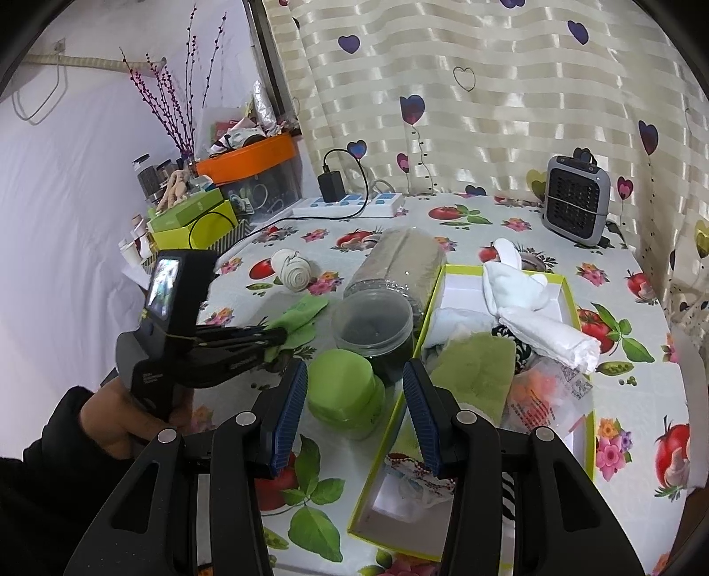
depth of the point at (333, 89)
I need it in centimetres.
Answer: 48.6cm.
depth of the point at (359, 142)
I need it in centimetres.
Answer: 56.3cm.
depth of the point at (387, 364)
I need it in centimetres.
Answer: 20.8cm.
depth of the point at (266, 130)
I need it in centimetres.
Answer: 62.2cm.
